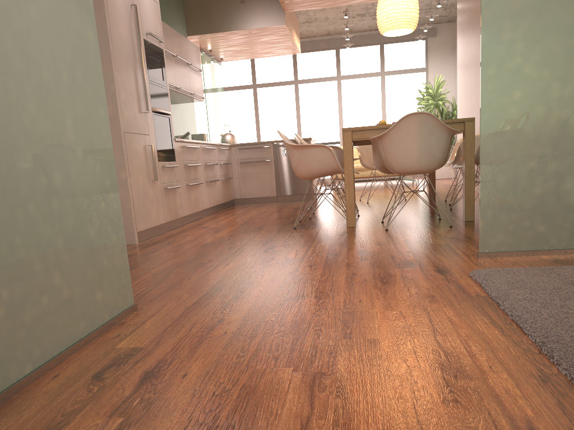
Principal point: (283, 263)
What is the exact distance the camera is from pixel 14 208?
1.40 m

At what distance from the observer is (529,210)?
2.56m

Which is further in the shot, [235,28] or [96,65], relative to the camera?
[235,28]

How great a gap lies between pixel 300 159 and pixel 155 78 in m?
1.63

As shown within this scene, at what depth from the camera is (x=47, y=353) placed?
4.98 ft

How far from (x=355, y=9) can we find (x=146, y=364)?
32.3 feet

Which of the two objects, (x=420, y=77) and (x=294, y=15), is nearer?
(x=294, y=15)

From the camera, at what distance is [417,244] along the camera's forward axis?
3.14 m

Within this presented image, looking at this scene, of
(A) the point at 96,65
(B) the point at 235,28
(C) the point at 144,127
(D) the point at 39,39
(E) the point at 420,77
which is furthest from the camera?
(E) the point at 420,77

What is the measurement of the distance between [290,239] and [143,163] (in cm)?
154

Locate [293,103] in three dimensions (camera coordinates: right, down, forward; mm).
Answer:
(246, -3872, 11981)

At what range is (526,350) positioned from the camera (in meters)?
1.40

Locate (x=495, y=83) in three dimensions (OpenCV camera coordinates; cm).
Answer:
(105, -89, 246)

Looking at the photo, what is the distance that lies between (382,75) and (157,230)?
883 centimetres

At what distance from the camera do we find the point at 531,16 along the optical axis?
2.38 m

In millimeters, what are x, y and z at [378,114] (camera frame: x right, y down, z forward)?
(2253, -3534, 11760)

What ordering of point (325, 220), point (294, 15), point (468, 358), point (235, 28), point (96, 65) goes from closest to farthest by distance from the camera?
1. point (468, 358)
2. point (96, 65)
3. point (325, 220)
4. point (235, 28)
5. point (294, 15)

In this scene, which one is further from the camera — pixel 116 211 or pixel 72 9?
pixel 116 211

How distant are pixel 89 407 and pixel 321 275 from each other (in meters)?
1.46

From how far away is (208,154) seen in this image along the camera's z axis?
243 inches

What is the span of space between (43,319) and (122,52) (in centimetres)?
315

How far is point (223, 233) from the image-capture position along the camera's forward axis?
438cm

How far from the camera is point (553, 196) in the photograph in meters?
2.53
